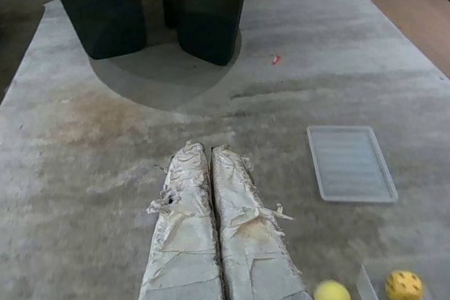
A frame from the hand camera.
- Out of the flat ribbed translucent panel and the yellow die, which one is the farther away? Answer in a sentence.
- Seen from the camera, of the flat ribbed translucent panel and the yellow die the further one is the flat ribbed translucent panel.
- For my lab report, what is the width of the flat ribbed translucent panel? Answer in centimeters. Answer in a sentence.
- The flat ribbed translucent panel measures 18.7 cm across.
